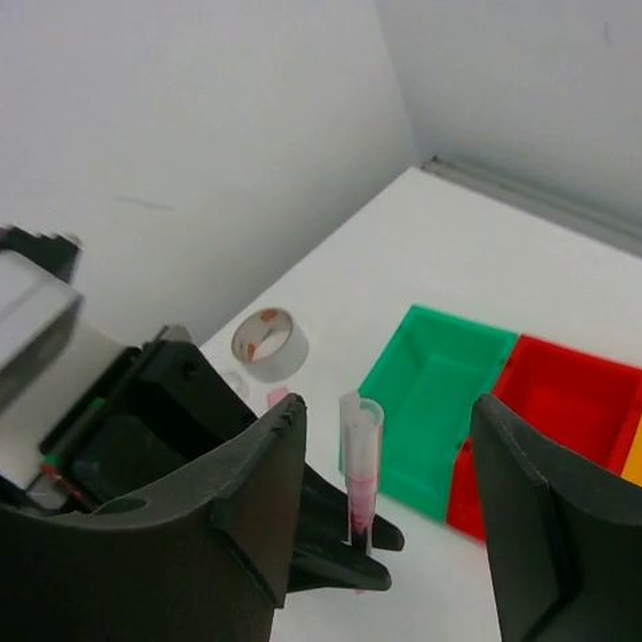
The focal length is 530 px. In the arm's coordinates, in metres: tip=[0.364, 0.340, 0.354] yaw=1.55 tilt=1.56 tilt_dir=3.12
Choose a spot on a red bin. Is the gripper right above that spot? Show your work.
Red bin: at (570, 403)
Going straight down, the gripper lands at: (520, 641)
Gap right in the picture: about 0.081 m
Gap up in the picture: about 0.197 m
Picture right, in the arm's axes = (cos(yaw), sin(yaw)) = (cos(1.55), sin(1.55)) = (0.021, 1.000)
Picture up, in the arm's axes = (-sin(yaw), cos(yaw)) = (-1.000, 0.021)
Move = gap right * picture right + gap up * picture up = 0.081 * (0.021, 1.000) + 0.197 * (-1.000, 0.021) = (-0.195, 0.085) m
Target = tip + move = (0.364, 0.340) + (-0.195, 0.085) = (0.169, 0.425) m
Length of the move = sqrt((-0.195)^2 + 0.085^2) = 0.213 m
Lined up (within 0.02 m)? 0.213 >= 0.02, so no
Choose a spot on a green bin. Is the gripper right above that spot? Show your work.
Green bin: at (432, 381)
Going straight down, the gripper lands at: (520, 641)
Gap right in the picture: about -0.055 m
Gap up in the picture: about 0.252 m
Picture right, in the arm's axes = (cos(yaw), sin(yaw)) = (cos(1.55), sin(1.55)) = (0.021, 1.000)
Picture up, in the arm's axes = (-sin(yaw), cos(yaw)) = (-1.000, 0.021)
Move = gap right * picture right + gap up * picture up = -0.055 * (0.021, 1.000) + 0.252 * (-1.000, 0.021) = (-0.253, -0.050) m
Target = tip + move = (0.364, 0.340) + (-0.253, -0.050) = (0.111, 0.290) m
Length of the move = sqrt((-0.253)^2 + (-0.050)^2) = 0.258 m
Lined up (within 0.02 m)? 0.258 >= 0.02, so no
